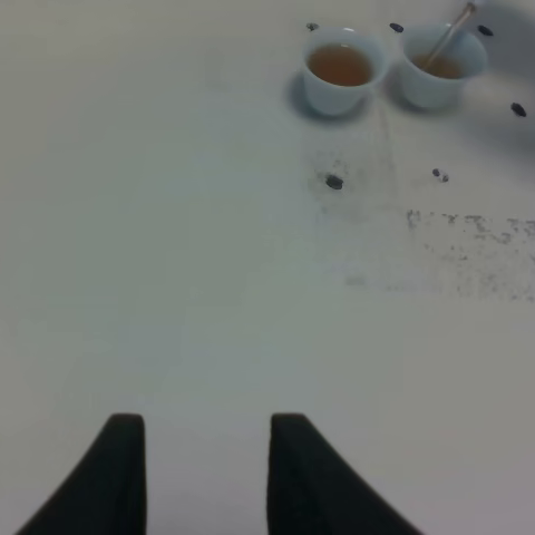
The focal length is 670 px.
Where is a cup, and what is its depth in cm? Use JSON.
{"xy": [331, 99], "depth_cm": 44.5}
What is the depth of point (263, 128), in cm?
46.4
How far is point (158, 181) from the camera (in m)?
0.433
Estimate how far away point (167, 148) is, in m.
0.448
